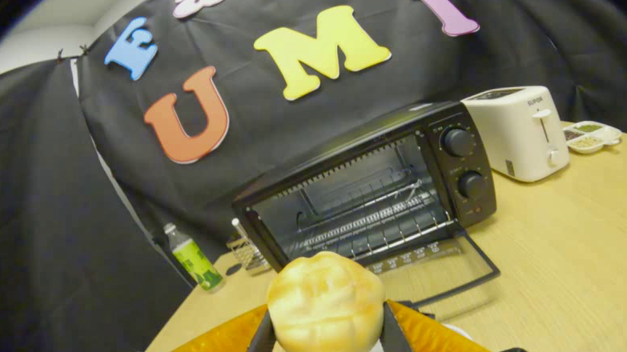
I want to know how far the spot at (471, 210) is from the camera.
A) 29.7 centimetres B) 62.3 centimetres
A) 29.7 centimetres
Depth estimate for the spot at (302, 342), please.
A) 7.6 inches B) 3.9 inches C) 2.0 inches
B) 3.9 inches
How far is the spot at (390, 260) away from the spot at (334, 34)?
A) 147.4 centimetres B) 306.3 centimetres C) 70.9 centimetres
C) 70.9 centimetres
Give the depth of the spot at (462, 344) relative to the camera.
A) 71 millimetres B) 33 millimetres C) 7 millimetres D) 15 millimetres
A) 71 millimetres
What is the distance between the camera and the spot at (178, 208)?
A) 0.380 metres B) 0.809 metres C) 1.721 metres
B) 0.809 metres
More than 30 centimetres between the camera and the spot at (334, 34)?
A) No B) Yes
B) Yes
